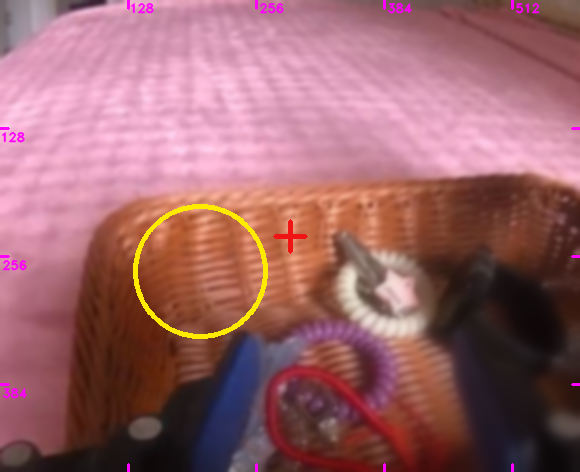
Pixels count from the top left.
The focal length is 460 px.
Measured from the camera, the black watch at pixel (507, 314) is 0.222 m away.
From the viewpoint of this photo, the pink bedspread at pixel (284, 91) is 0.520 m away.
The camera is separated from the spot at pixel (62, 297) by 0.242 m.
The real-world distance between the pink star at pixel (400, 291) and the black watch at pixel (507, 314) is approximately 0.062 m.
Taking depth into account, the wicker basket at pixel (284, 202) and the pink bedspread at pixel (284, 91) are 0.323 m apart.
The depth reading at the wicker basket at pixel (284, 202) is 0.235 m.
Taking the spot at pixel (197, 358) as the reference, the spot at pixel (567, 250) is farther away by 0.044 m.
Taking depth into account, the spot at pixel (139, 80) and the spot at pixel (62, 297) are 0.380 m apart.
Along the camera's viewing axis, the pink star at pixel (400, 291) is 0.222 m out.
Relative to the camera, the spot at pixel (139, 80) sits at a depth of 0.539 m.
